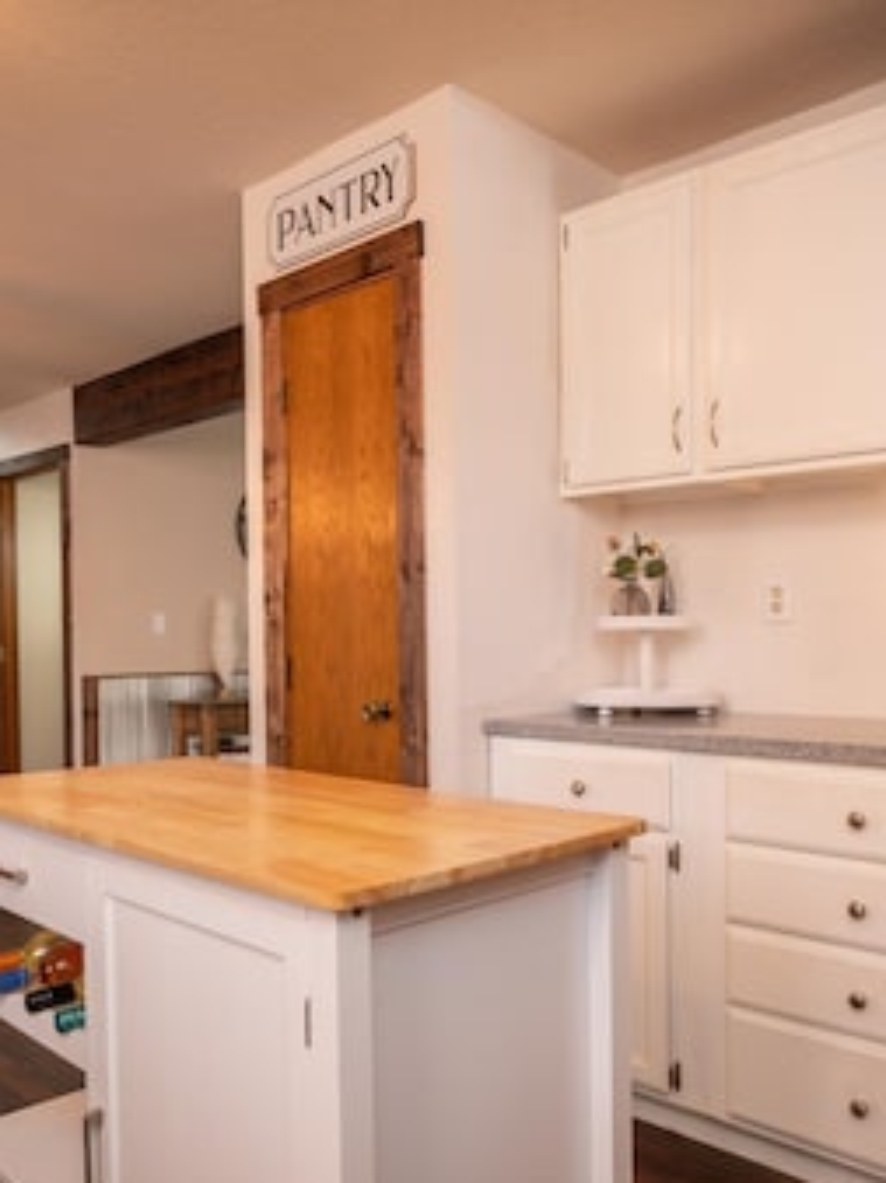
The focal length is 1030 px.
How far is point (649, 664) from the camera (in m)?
2.684
